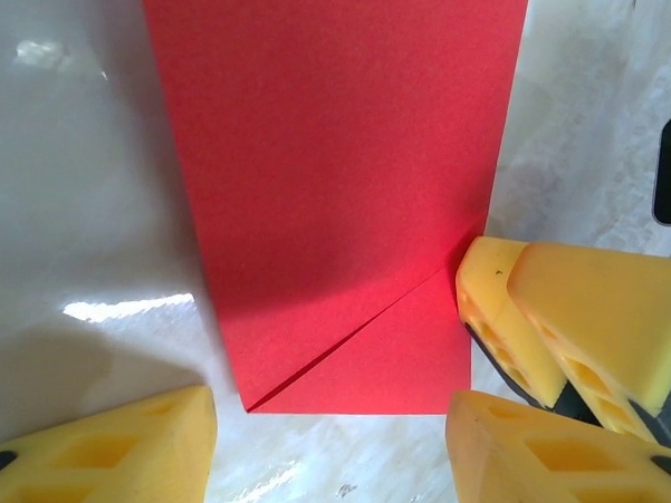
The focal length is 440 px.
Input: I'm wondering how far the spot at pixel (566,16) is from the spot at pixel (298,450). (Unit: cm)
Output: 15.0
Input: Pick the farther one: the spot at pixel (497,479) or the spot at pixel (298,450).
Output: spot at pixel (298,450)
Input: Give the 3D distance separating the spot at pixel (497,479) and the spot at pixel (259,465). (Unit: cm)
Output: 7.1
